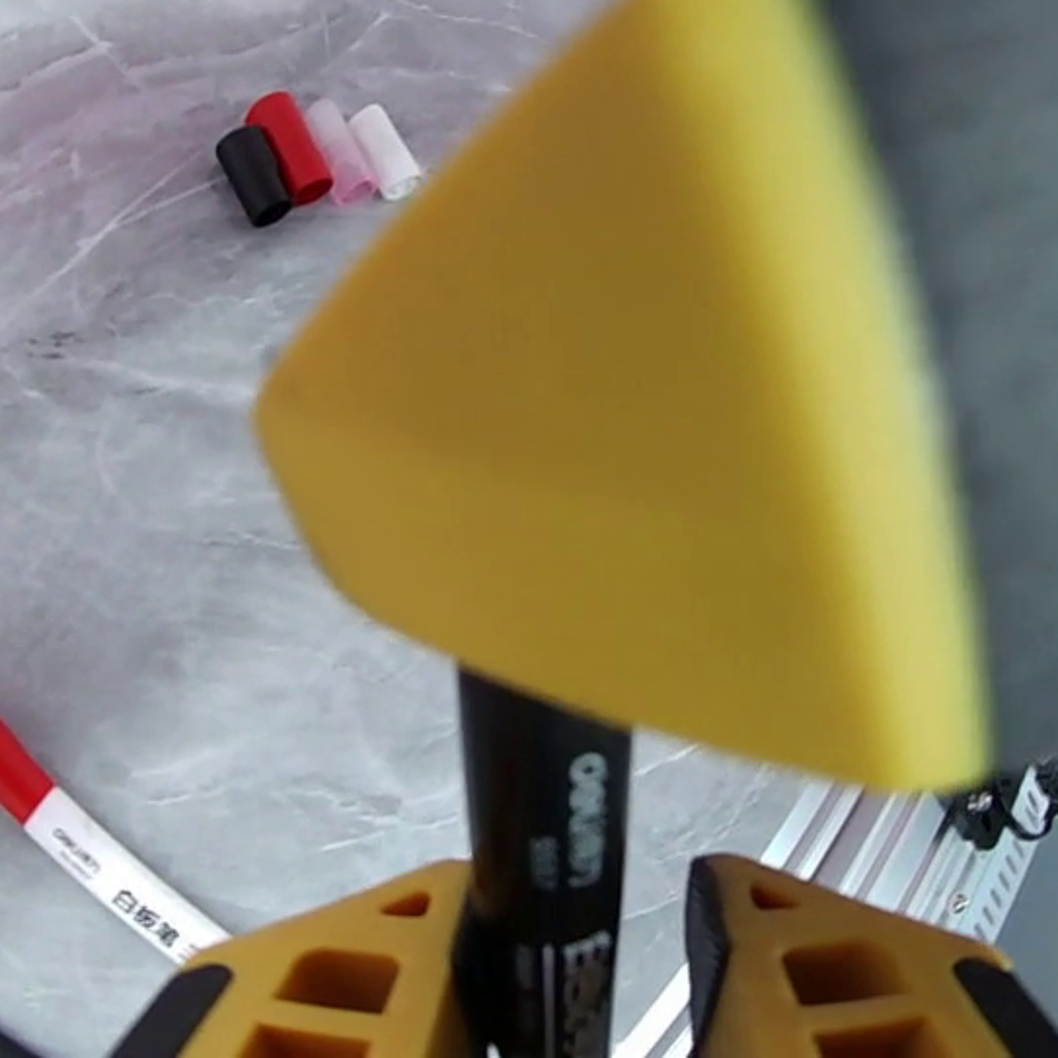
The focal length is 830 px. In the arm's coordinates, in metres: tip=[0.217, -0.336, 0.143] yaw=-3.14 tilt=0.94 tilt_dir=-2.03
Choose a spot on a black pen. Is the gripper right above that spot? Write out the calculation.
Black pen: at (544, 848)
Where the gripper would land: (336, 810)
Gap right in the image ~ -0.020 m (as if seen from straight overhead; perspective puts the point's pixel right of the landing spot)
Gap up in the image ~ 0.008 m (as if seen from straight overhead; perspective puts the point's pixel below the landing spot)
Image right, in the arm's axes = (cos(yaw), sin(yaw)) = (cos(-3.14), sin(-3.14)) = (-1.000, -0.002)
Image up, in the arm's axes = (-sin(yaw), cos(yaw)) = (0.002, -1.000)
Move = gap right * image right + gap up * image up = -0.020 * (-1.000, -0.002) + 0.008 * (0.002, -1.000) = (0.020, -0.008) m
Goal = tip + move = (0.217, -0.336) + (0.020, -0.008) = (0.237, -0.344) m
Length of the move = sqrt(0.020**2 + (-0.008)**2) = 0.022 m
Lined up (within 0.02 m)? 0.022 >= 0.02, so no
